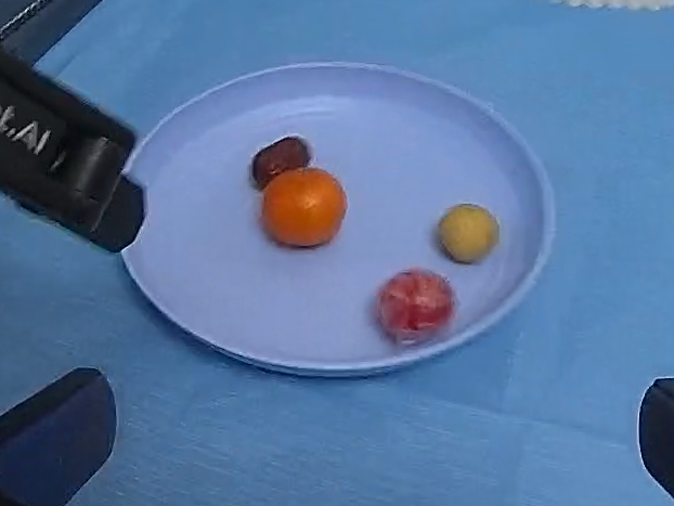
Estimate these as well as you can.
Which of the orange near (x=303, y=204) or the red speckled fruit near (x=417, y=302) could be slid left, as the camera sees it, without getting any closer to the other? The orange.
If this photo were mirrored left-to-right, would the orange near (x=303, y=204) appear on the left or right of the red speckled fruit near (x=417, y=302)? Right.
